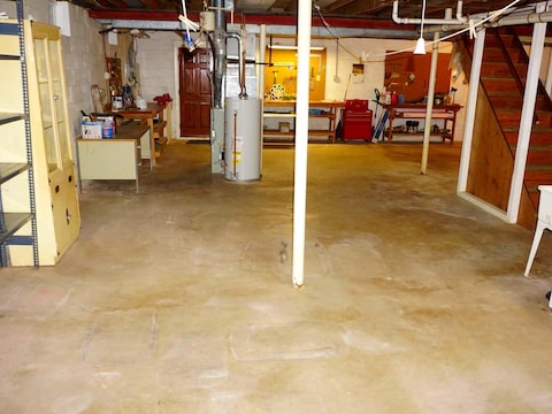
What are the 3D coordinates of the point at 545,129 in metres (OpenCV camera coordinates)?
(3.28, -0.94, 5.97)

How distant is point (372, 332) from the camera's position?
3.20m

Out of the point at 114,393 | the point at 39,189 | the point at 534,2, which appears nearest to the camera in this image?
the point at 114,393

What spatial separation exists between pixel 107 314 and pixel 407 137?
30.2ft

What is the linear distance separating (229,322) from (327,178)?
4423 millimetres

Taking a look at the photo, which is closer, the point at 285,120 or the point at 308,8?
the point at 308,8

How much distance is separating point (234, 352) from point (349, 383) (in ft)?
2.31

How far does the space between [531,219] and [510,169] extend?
2.14ft

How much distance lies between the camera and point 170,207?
581 cm

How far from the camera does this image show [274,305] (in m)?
3.54

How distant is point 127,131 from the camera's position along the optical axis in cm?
665

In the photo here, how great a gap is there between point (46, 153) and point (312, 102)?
6861 mm

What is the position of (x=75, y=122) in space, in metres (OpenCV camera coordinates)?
(-2.50, -1.05, 6.21)

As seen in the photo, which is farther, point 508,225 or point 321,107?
point 321,107

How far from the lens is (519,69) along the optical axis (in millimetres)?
6456

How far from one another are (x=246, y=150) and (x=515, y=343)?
462 cm

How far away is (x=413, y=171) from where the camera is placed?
26.4 ft

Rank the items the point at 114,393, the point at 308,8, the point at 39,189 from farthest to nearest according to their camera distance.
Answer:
the point at 39,189 → the point at 308,8 → the point at 114,393

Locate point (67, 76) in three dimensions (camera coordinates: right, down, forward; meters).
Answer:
(-2.48, -1.55, 5.93)

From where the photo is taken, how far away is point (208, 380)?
268 cm

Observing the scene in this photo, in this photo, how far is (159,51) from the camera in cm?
1031

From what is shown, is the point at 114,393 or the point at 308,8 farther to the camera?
the point at 308,8

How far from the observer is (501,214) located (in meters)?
5.67
